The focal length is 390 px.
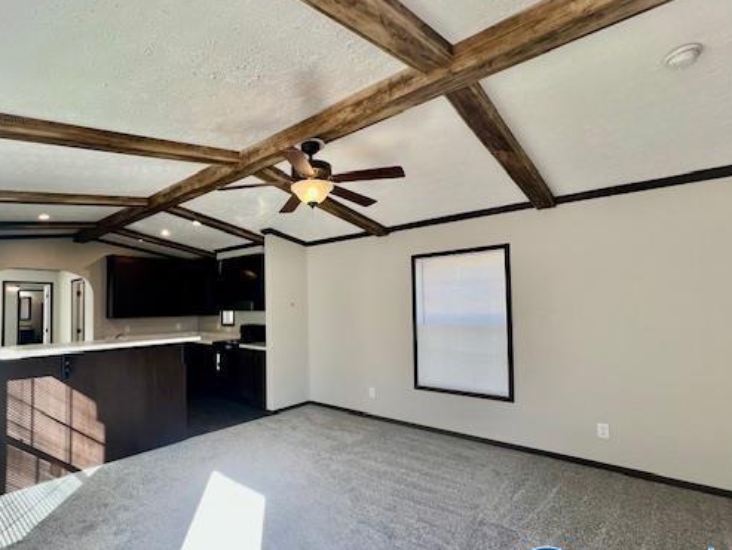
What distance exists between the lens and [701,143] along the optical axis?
299 cm

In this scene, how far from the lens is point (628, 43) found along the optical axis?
6.91 ft

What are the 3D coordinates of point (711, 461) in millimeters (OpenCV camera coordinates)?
(2576, 1423, 3195)

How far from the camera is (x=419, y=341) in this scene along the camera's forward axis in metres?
4.75

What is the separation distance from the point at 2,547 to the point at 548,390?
4394 millimetres

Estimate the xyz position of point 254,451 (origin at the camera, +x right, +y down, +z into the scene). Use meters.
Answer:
(-1.16, 1.81, 3.78)

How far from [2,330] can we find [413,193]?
7.52 metres

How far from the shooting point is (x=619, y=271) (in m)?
3.61

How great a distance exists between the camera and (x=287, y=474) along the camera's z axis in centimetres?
325

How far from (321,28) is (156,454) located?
3958 millimetres

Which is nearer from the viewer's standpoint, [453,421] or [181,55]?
[181,55]

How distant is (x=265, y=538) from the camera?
2.34m

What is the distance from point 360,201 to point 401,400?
276cm

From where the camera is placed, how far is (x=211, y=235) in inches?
232

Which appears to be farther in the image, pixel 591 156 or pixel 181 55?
pixel 591 156

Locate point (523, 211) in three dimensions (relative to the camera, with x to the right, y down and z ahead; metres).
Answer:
(1.53, -0.61, 4.12)

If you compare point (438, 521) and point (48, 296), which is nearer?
point (438, 521)

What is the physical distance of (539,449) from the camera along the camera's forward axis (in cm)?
388

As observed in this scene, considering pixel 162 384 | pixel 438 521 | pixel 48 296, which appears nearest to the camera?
pixel 438 521

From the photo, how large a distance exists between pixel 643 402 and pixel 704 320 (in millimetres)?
779

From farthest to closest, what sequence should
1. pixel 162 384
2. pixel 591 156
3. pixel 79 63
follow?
pixel 162 384, pixel 591 156, pixel 79 63

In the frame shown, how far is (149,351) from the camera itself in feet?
12.6

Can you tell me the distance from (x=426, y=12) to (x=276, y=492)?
3247 millimetres
